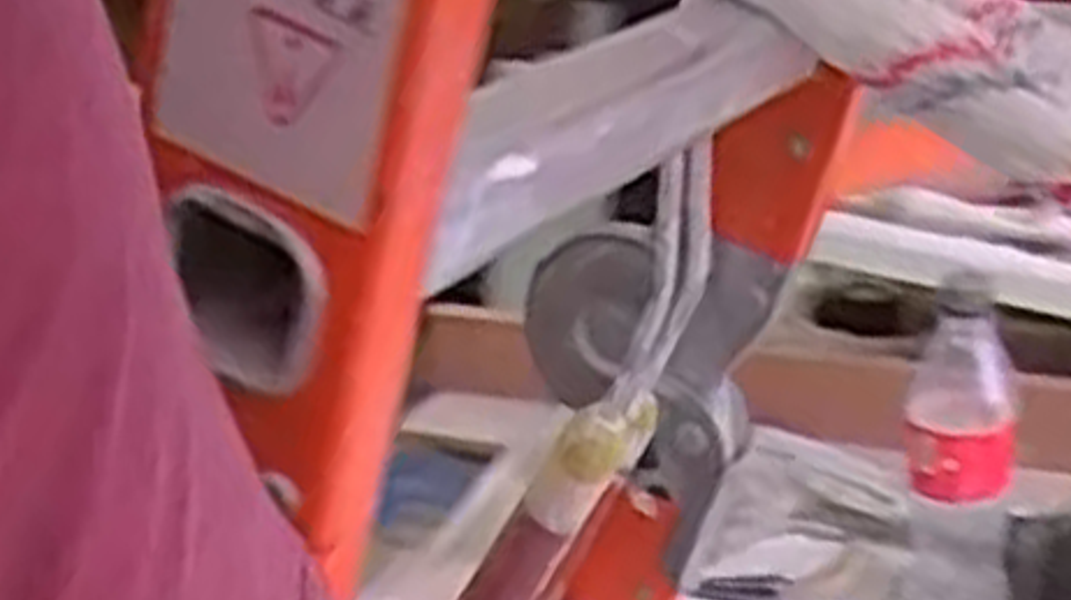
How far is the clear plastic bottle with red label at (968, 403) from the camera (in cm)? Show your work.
Edges: (960, 272), (960, 504)
Physical size ~ 13.8 cm
Size in pixels = 504 - 272 = 232 px
Focal length ~ 1720 px
Depth = focal length * physical size / size in pixels = 1720 * 13.8 / 232 = 102.3 cm
